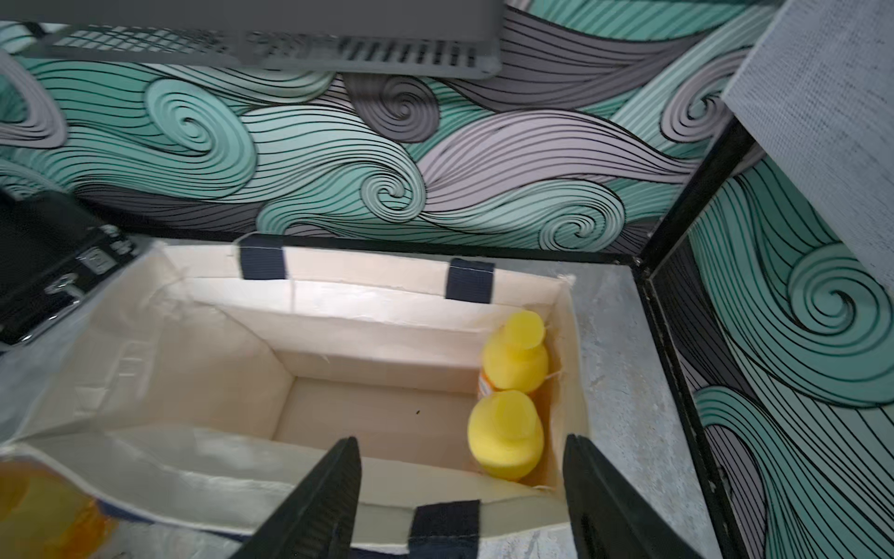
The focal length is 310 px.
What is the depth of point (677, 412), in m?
0.436
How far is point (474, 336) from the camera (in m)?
0.283
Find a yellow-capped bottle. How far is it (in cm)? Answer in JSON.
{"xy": [504, 422], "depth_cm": 20.1}
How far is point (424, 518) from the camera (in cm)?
16.4
